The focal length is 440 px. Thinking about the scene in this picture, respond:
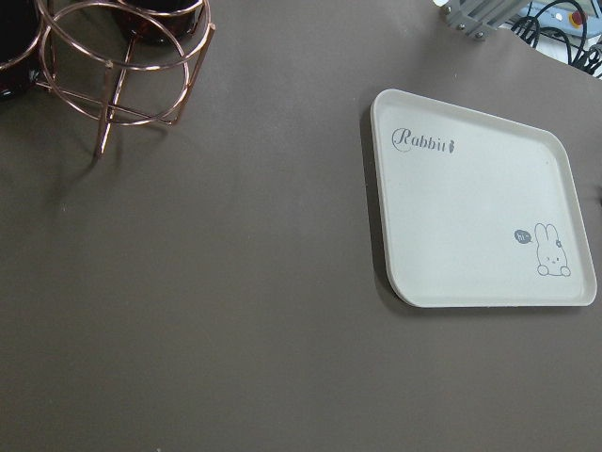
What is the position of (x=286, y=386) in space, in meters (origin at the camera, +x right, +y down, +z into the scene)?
(-0.011, 0.118, 0.328)

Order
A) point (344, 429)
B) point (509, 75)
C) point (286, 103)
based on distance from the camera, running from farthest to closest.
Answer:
1. point (509, 75)
2. point (286, 103)
3. point (344, 429)

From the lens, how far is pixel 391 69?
0.472m

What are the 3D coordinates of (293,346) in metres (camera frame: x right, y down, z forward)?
(-0.006, 0.091, 0.339)

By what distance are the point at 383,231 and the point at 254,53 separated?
0.656ft

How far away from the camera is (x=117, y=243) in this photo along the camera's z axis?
301 millimetres

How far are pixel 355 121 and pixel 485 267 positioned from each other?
203 mm

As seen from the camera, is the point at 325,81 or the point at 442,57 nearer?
the point at 325,81

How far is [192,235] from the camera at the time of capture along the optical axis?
1.069 ft

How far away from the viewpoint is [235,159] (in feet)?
1.178

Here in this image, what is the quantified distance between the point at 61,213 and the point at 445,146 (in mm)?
375

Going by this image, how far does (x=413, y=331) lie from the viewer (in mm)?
394

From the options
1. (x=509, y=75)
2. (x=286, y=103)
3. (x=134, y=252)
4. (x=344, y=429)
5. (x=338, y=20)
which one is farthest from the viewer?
(x=509, y=75)

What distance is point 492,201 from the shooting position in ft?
1.599

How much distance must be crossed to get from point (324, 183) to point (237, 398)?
0.193 metres

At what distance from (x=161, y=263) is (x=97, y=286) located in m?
0.044

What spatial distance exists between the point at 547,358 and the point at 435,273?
169 mm

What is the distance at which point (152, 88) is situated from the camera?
343mm

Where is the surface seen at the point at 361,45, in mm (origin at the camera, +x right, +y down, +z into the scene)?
(63, -192, 460)

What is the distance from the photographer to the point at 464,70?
530 millimetres

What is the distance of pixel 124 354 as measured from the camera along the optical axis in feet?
0.935

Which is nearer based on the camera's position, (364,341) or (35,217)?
(35,217)

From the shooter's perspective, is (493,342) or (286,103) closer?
(286,103)
